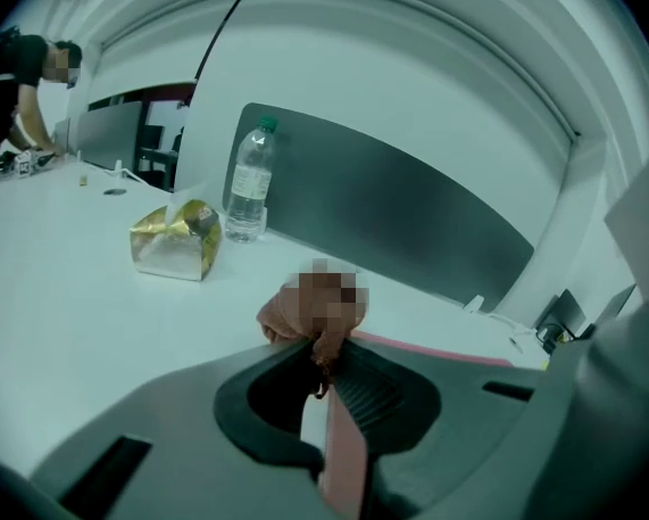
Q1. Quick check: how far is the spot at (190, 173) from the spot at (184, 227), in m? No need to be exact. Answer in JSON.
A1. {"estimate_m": 0.39}

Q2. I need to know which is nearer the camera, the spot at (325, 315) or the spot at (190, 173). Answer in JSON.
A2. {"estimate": "spot at (325, 315)"}

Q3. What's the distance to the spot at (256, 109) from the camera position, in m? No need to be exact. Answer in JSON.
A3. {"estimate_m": 0.25}

